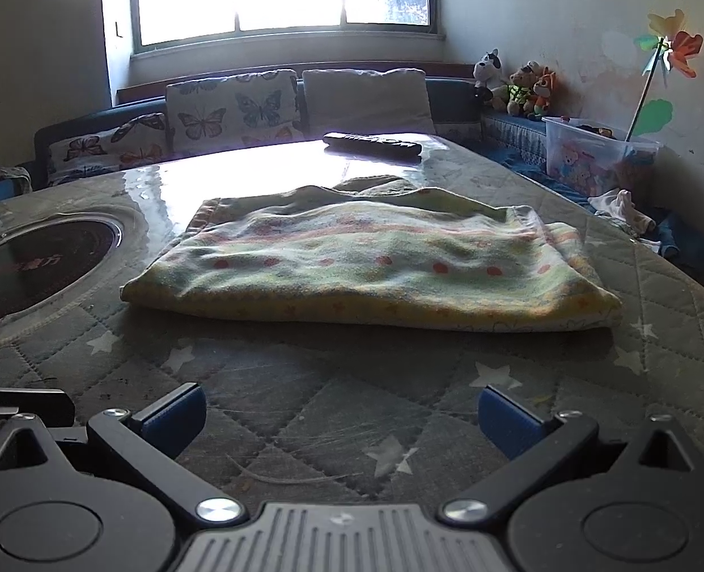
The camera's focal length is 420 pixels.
So how much further back is the folded garment located at (370, 267) than the quilted tabletop located at (331, 403), then, in mm?
63 mm.
So how much further back is the remote control located at (372, 144) than the point at (163, 338), then, in mm?
378 mm.
So how much further back is the point at (513, 46) than the point at (254, 467), then, in mm?
1740 mm.
So how much further back is the point at (204, 33) than the point at (259, 443), then, in mm?
2123 mm.
Tell me which of the point at (449, 246) and the point at (152, 11) is more distant from the lens.
The point at (152, 11).
The remote control located at (372, 144) and the quilted tabletop located at (331, 403): distance, in mm?
500 mm.
